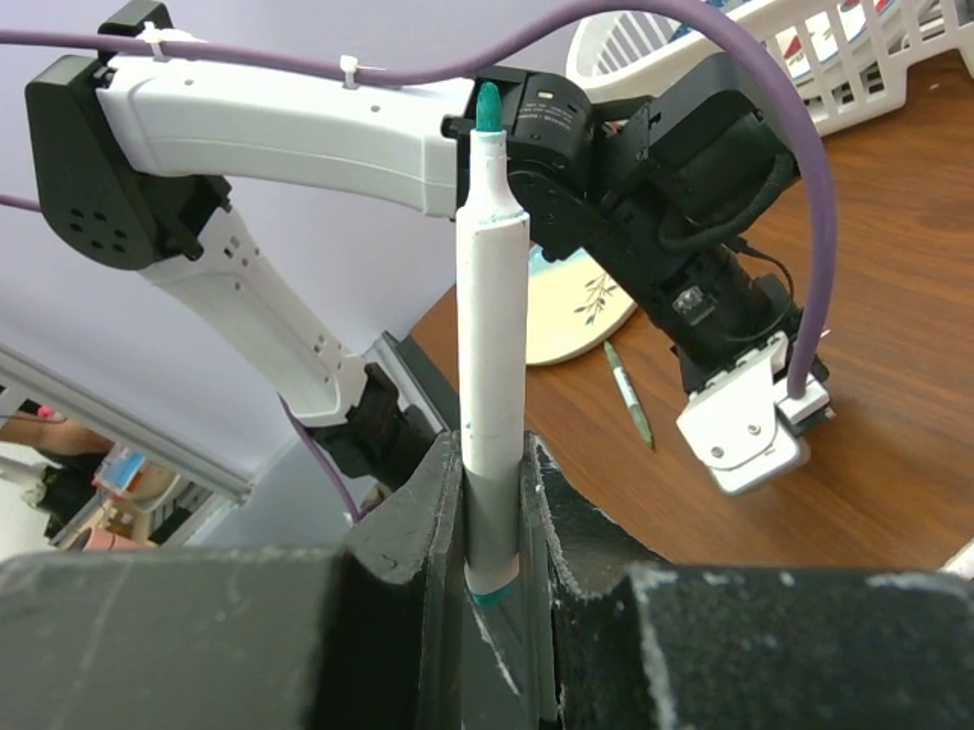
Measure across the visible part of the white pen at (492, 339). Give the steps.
Actual span: about 1.2 cm
Opposite edges: (458, 339), (525, 339)
Apparent span = 525 - 458 = 67 px
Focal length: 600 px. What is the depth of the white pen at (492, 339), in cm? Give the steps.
Depth = focal length * actual span / apparent span = 600 * 1.2 / 67 = 10.7 cm
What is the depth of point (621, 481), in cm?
47.9
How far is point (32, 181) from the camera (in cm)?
60.3
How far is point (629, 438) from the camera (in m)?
0.498
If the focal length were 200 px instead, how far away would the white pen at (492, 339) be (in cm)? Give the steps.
Depth = focal length * actual span / apparent span = 200 * 1.2 / 67 = 3.6 cm
